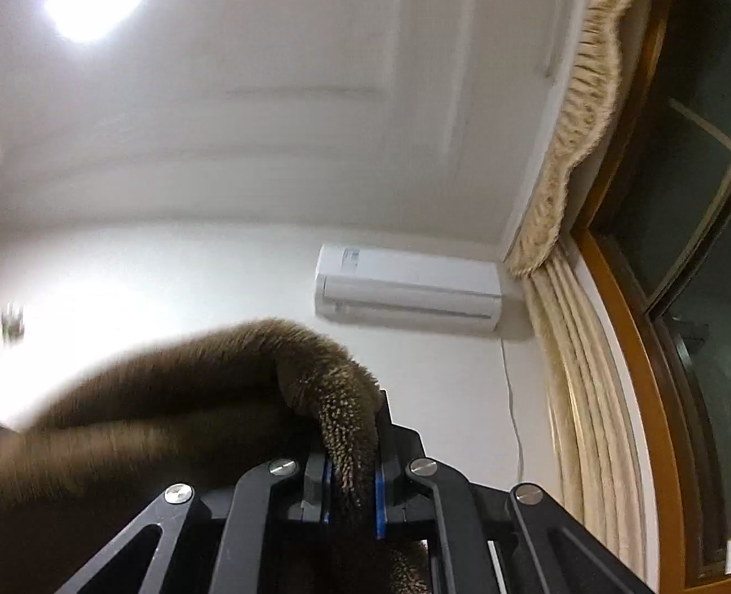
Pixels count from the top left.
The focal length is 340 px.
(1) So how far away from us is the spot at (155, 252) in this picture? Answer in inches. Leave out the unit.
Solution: 69.8
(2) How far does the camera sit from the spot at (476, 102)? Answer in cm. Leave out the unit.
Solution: 136.1
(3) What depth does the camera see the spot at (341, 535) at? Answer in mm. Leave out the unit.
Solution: 71
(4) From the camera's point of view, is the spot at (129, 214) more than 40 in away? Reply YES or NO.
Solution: YES
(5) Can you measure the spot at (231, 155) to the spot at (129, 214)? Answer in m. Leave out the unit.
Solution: 0.958
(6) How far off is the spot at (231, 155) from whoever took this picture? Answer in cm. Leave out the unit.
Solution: 165.5
